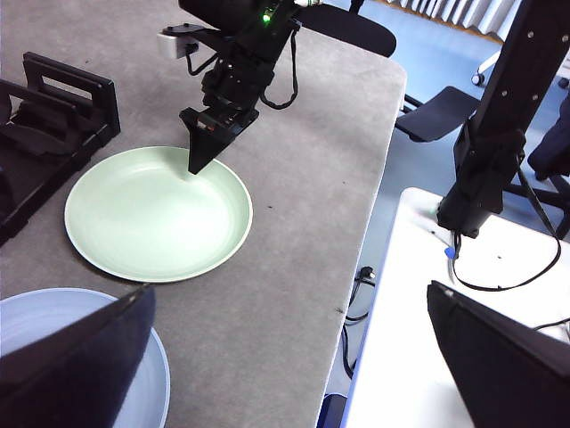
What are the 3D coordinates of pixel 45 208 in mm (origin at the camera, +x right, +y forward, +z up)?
(-278, 461, 7)

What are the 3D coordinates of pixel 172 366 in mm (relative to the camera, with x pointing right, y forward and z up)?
(-110, 376, -141)

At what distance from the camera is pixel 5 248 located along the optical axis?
0.420m

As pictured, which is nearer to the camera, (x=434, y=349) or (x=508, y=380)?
(x=508, y=380)

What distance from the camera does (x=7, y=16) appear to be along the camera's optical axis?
68.6 centimetres

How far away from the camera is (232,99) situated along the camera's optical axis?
46.2 cm

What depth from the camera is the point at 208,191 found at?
521 mm

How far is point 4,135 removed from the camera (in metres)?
0.490

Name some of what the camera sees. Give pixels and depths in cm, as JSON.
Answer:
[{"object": "green plate", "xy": [151, 222], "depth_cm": 47.3}, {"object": "white table", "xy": [464, 268], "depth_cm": 51.9}, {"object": "blue plate", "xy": [35, 308], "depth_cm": 37.0}]

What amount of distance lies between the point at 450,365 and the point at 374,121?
0.622m

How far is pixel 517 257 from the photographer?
0.549 m

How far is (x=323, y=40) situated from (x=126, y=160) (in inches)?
20.99

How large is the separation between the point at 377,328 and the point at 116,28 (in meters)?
0.673

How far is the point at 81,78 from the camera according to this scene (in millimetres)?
495

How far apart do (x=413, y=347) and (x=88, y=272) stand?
0.353 metres

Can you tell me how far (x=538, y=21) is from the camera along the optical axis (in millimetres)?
367

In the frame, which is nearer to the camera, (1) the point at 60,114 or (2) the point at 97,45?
(1) the point at 60,114

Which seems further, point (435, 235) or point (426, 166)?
point (426, 166)
